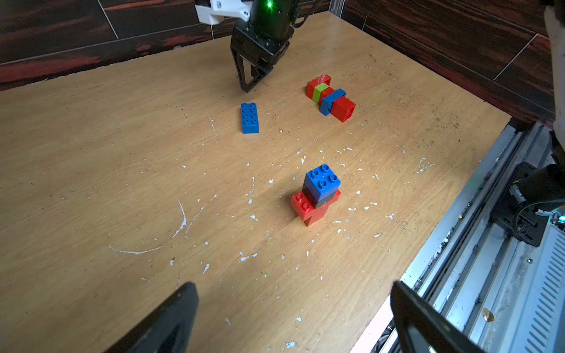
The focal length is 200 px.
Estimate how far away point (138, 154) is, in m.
0.339
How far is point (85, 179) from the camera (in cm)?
30.5
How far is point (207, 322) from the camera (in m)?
0.230
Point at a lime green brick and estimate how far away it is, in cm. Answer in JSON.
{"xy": [322, 86], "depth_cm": 45.3}
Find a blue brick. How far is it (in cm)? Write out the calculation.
Pixel: (322, 183)
Endpoints: (312, 169), (330, 194)
Span in pixels = √((330 - 312)² + (194 - 169)²) = 31 px
Real span ≈ 3.5 cm
Depth = focal length · real span / span in pixels = 200 · 3.5 / 31 = 22.6 cm
